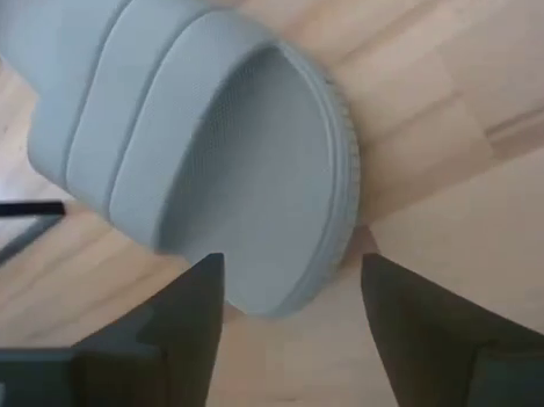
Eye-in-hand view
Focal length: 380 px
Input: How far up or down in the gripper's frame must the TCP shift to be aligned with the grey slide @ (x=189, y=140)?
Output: Move the gripper 3.0 centimeters up.
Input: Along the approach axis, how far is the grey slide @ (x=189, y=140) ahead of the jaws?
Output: I'd say 3.0 centimeters.
